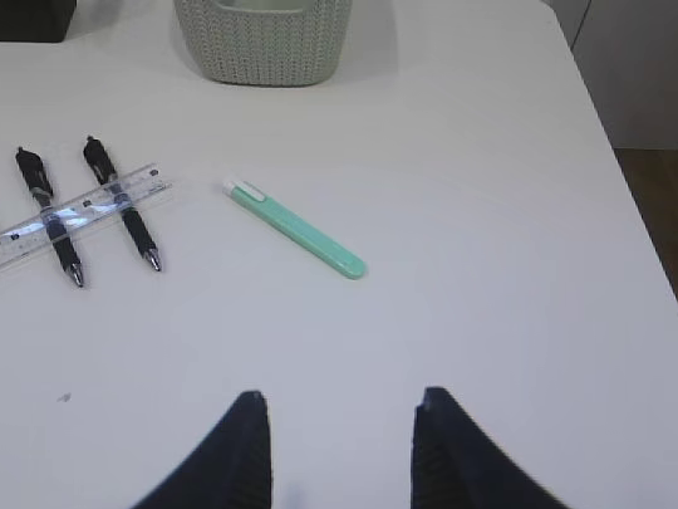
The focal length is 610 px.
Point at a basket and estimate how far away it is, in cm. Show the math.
Location: (258, 43)
Endpoints: (187, 43), (342, 43)
Apparent span = 342 - 187 = 155 px
True span ≈ 12.9 cm
Distance from the camera = focal length * true span / apparent span = 610 * 12.9 / 155 = 50.8 cm
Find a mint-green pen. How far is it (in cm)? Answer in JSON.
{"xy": [240, 191], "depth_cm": 45.0}
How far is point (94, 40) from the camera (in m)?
0.57
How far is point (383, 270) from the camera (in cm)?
42.6
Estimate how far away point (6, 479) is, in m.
0.32
